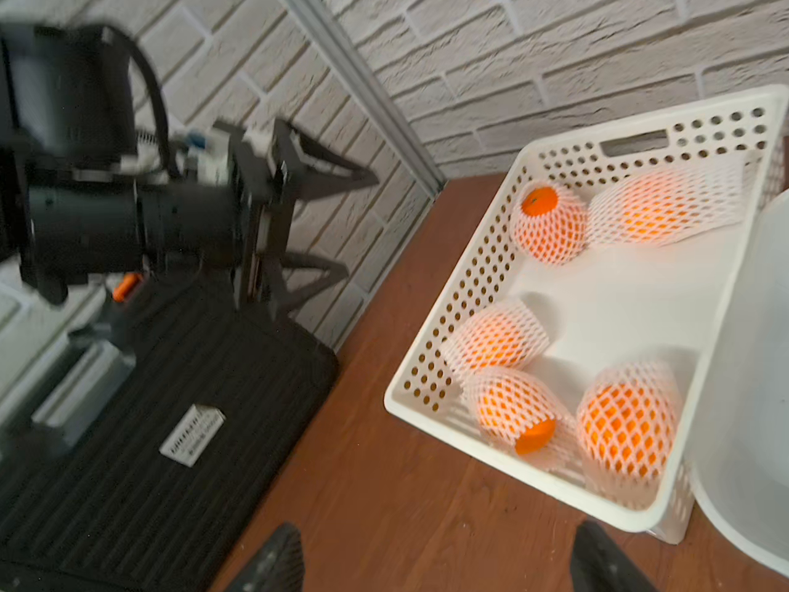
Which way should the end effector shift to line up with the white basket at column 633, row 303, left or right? right
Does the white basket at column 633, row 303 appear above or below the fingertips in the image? above
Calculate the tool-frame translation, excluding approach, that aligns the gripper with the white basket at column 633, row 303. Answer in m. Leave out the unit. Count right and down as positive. [0.177, 0.077]
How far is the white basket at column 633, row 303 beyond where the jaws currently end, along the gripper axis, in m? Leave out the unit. 0.285
